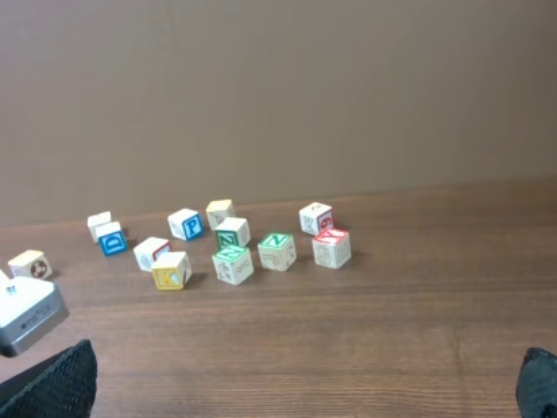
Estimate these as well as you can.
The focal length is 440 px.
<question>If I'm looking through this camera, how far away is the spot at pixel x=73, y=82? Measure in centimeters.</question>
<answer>62.6 cm, roughly.</answer>
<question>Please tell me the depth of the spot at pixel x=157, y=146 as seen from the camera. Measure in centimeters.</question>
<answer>I'd estimate 64.9 cm.</answer>
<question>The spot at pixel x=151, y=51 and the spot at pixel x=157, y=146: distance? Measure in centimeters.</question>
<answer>Estimated: 13.1 cm.</answer>
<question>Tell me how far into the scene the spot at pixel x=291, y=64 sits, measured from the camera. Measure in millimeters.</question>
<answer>570 mm or so.</answer>
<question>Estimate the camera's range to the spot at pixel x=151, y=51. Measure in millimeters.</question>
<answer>It's 591 mm away.</answer>
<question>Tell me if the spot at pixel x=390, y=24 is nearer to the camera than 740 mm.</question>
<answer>Yes</answer>
